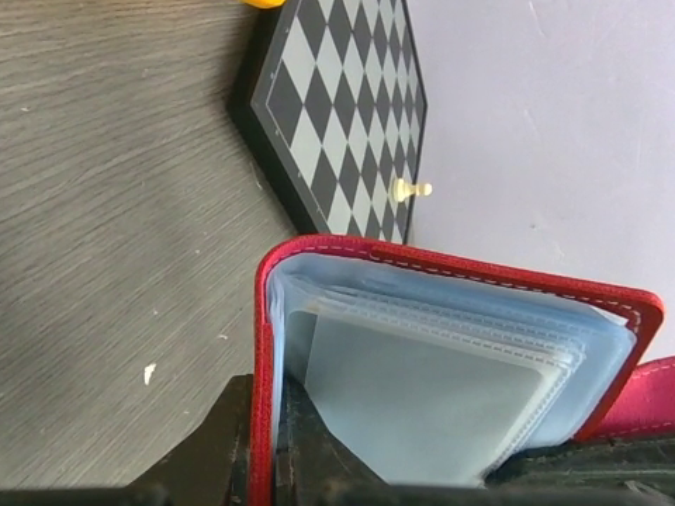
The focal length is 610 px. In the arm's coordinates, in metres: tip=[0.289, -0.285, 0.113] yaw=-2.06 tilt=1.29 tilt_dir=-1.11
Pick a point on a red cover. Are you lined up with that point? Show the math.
Red cover: at (630, 304)
Spot straight below the gripper: (259, 388)
Error right in the picture ≈ -0.013 m (measured parallel to the ground, though from here the point appears right of the landing spot)
Error up in the picture ≈ 0.019 m
Picture right, in the arm's axes = (cos(yaw), sin(yaw)) = (cos(-2.06), sin(-2.06)) = (-0.470, -0.883)
Picture up, in the arm's axes = (-sin(yaw), cos(yaw)) = (0.883, -0.470)
Move = error right × picture right + error up × picture up = -0.013 × (-0.470, -0.883) + 0.019 × (0.883, -0.470) = (0.023, 0.003) m
New position = tip + move = (0.289, -0.285) + (0.023, 0.003) = (0.312, -0.282) m
Length of the move = √(0.023² + 0.003²) = 0.023 m
Lined up (within 0.02 m)? 0.023 ≥ 0.02, so no
